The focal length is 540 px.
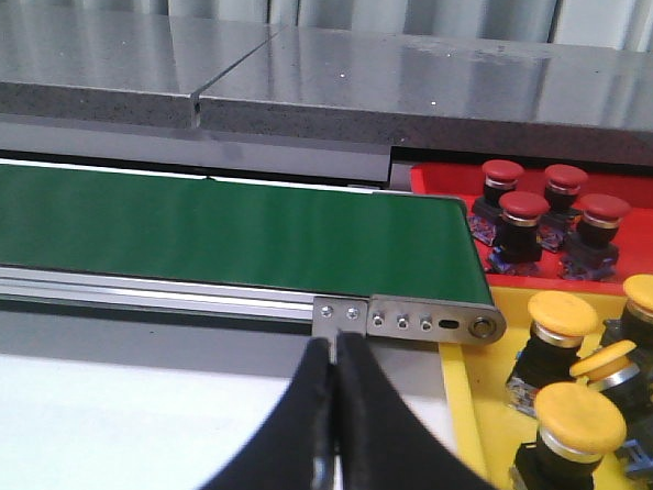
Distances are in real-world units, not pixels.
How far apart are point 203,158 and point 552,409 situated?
20.11 inches

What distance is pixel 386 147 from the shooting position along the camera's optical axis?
0.624m

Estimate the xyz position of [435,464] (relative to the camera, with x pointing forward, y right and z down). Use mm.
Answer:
(69, 14, 27)

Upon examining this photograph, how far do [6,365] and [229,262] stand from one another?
6.42 inches

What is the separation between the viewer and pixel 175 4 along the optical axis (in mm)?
1145

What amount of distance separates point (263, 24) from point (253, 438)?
1.114 meters

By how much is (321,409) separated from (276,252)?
0.283 metres

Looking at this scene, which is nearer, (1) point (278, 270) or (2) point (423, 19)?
(1) point (278, 270)

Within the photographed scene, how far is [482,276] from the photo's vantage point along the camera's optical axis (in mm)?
354

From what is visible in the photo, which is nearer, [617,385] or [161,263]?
[617,385]

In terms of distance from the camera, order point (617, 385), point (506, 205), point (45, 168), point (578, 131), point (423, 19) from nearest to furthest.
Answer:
point (617, 385) < point (506, 205) < point (45, 168) < point (578, 131) < point (423, 19)

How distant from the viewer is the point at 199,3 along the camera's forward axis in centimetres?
114.5

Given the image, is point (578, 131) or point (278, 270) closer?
point (278, 270)

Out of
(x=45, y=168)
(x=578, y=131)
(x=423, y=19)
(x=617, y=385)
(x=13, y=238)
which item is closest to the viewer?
(x=617, y=385)

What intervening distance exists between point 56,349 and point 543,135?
0.501 meters

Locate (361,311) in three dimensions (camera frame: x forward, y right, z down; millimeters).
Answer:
(328, 21, 40)

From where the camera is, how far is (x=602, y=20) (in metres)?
1.119

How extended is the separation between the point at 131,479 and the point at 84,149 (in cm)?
47.7

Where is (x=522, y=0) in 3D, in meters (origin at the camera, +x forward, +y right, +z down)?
(1.144, 0.417, -0.520)

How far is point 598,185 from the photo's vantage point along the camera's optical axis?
0.607 m

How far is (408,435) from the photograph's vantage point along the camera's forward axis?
0.076 meters

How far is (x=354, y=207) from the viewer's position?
17.00 inches

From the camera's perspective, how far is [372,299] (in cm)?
32.2
